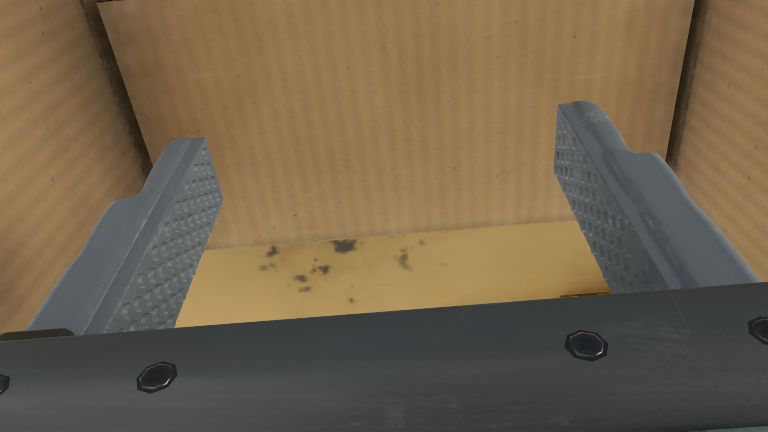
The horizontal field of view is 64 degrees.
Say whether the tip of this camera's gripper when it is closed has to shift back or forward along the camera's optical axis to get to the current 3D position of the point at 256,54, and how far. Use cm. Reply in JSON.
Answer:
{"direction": "forward", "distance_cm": 10.9}

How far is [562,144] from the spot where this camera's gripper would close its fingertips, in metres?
0.05

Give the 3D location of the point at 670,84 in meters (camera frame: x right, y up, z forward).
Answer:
(0.131, 0.060, 0.281)

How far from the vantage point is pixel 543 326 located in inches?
2.90

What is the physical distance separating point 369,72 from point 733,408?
23.4cm

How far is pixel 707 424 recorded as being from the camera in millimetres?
62

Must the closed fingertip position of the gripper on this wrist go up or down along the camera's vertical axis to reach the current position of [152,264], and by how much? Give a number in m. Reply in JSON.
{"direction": "down", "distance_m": 0.026}

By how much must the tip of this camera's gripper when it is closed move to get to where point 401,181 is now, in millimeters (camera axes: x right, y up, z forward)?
(9, 1, 145)

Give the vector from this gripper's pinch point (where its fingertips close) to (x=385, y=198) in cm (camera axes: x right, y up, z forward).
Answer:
(0.1, -0.8, 15.1)

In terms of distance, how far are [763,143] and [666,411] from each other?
0.21 meters

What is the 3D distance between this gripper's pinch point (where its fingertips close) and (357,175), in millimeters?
144

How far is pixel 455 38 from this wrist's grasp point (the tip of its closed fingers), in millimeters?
125

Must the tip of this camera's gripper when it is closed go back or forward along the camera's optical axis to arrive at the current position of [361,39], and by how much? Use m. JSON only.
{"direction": "forward", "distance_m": 0.105}

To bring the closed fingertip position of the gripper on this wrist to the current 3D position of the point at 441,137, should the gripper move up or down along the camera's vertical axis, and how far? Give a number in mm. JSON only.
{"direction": "up", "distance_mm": 21}

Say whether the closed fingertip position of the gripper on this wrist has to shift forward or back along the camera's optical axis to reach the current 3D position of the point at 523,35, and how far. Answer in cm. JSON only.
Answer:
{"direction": "forward", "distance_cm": 10.4}

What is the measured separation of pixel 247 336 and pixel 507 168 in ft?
0.80

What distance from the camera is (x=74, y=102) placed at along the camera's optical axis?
0.25 m

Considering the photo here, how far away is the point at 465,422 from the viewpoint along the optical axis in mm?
64

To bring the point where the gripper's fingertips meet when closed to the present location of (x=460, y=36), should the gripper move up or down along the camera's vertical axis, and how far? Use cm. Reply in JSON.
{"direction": "up", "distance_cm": 6.2}

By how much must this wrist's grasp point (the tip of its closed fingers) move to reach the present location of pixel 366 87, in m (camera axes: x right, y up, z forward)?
(-0.008, 0.042, 0.117)
